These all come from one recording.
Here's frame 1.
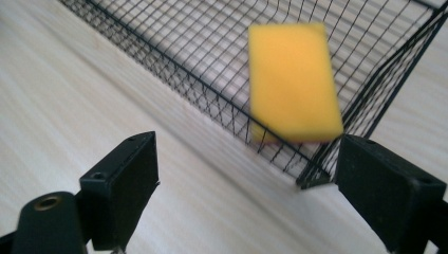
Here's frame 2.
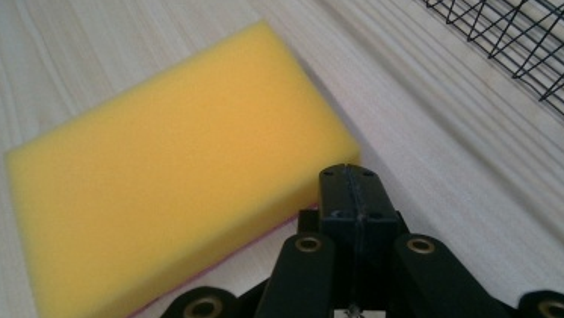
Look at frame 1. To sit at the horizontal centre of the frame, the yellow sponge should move left.
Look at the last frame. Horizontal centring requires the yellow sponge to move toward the right.
